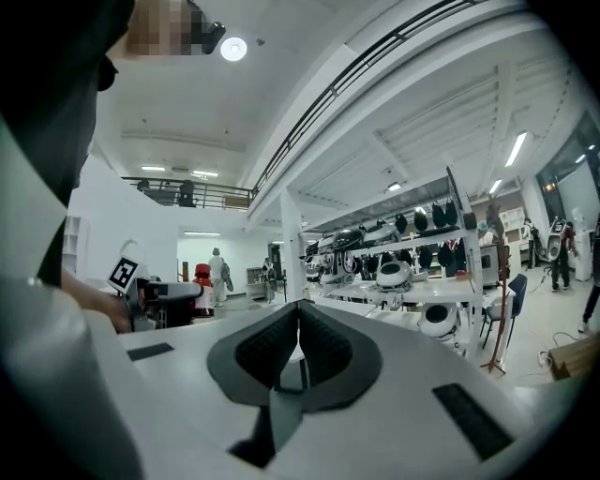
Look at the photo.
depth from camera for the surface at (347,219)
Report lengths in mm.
About 1700 millimetres.
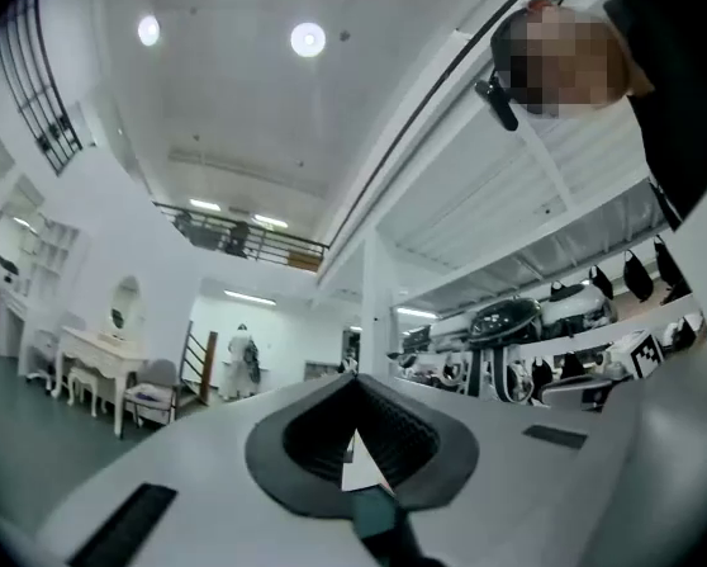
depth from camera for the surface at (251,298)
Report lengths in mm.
About 4369 millimetres.
